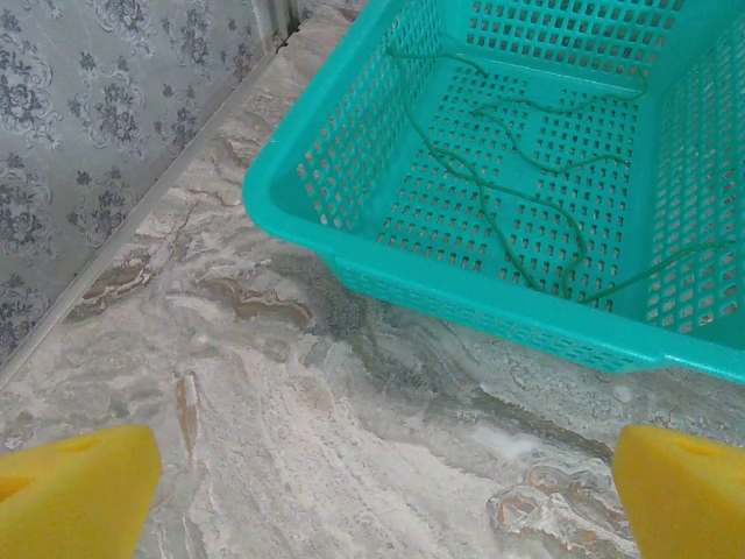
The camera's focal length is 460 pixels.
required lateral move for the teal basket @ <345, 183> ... Left
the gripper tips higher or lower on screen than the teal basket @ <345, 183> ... Lower
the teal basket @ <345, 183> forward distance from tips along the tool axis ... 23 cm
